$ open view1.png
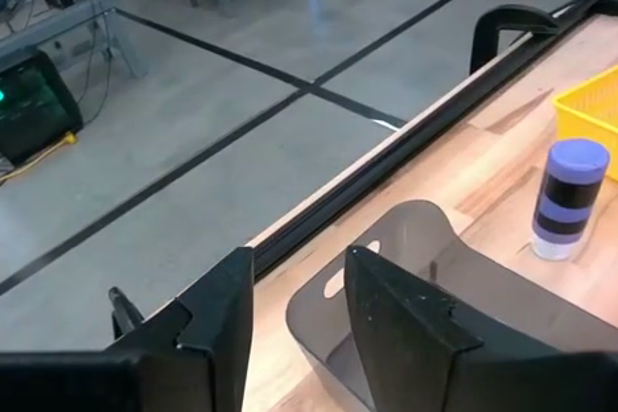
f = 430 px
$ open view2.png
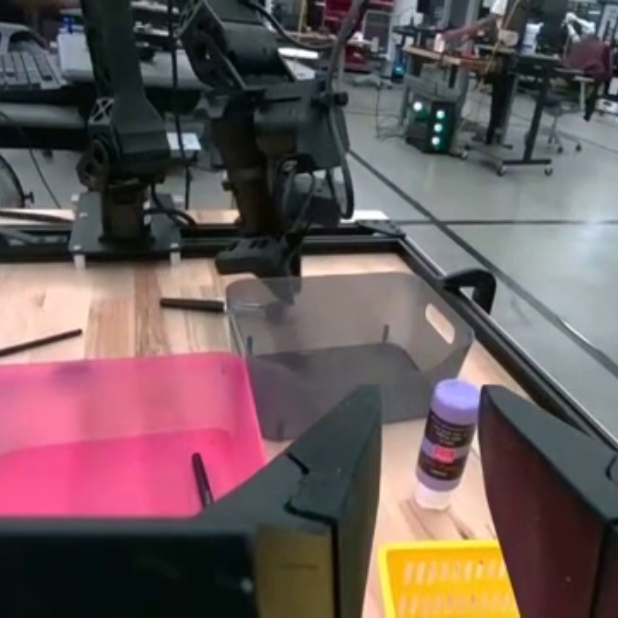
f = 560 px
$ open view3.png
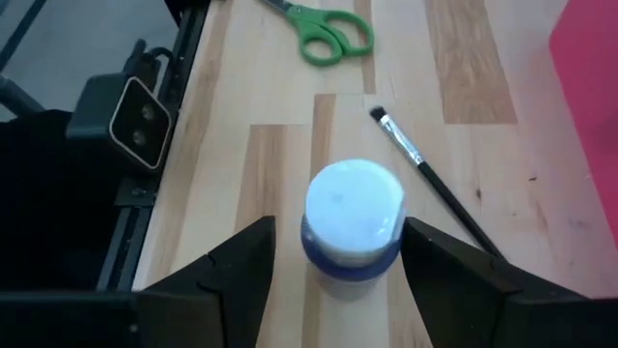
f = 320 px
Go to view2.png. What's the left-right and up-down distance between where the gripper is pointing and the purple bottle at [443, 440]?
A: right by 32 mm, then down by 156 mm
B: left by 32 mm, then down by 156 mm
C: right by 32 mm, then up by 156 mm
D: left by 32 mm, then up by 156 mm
A
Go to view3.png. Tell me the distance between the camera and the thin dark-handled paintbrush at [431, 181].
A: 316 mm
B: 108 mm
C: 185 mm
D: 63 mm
C
